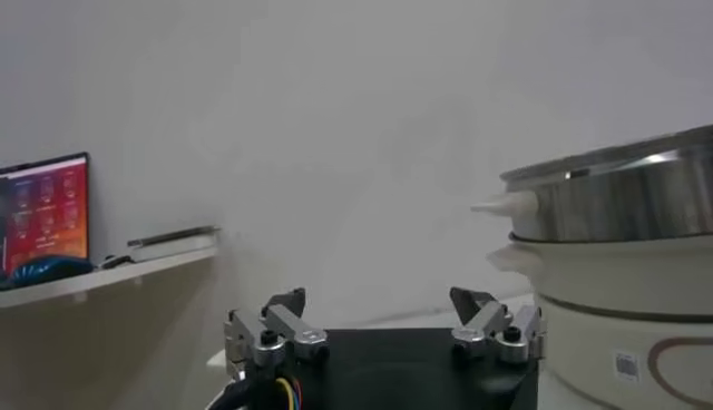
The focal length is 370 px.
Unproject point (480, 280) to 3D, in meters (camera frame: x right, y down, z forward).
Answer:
(0.236, 0.131, 0.698)

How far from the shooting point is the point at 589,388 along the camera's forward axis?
1.007ft

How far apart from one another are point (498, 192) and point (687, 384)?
46.8 centimetres

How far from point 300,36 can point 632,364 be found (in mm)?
696

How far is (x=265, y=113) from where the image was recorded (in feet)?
2.324

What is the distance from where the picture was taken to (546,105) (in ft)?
2.240

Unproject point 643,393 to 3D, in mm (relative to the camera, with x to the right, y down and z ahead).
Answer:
(212, 135, 270)

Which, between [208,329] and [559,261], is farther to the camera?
[208,329]

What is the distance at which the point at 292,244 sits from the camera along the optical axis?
715 mm

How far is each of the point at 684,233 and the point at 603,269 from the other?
0.058 meters

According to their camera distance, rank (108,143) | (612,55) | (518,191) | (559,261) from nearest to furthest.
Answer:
(559,261)
(518,191)
(612,55)
(108,143)

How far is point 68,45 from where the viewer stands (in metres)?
0.725

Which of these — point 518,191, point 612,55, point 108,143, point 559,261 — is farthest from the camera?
point 108,143

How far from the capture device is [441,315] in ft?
2.210

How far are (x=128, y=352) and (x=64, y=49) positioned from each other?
62.1 centimetres

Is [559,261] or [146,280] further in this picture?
[146,280]

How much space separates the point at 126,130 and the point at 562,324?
796mm

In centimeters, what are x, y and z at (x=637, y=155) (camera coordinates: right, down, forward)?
(20.6, -4.1, 26.7)

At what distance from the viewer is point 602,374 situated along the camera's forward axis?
29.5 centimetres

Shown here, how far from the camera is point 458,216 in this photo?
27.44 inches

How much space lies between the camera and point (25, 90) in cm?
73.1

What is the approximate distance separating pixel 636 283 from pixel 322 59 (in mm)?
613

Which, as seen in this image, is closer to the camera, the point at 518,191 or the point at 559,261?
the point at 559,261
